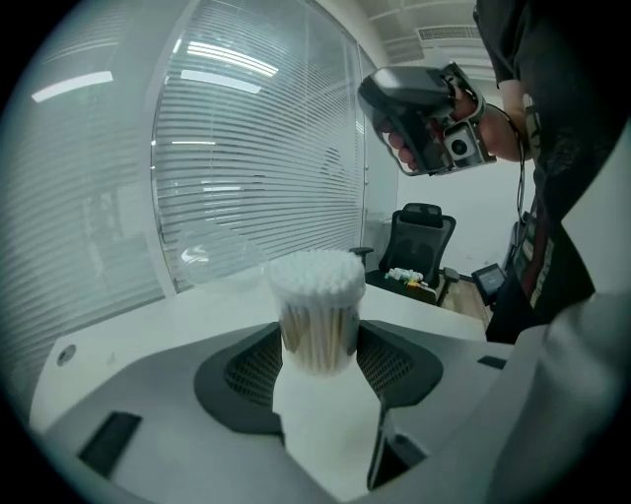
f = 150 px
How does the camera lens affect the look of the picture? The wide-angle lens bends straight lines and leaves the corners dark.
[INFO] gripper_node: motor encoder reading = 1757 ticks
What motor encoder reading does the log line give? The log gives a motor encoder reading of 1757 ticks.
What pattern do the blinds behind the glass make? Thin horizontal stripes
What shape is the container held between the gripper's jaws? Roughly cylindrical
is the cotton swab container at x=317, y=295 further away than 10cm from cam no
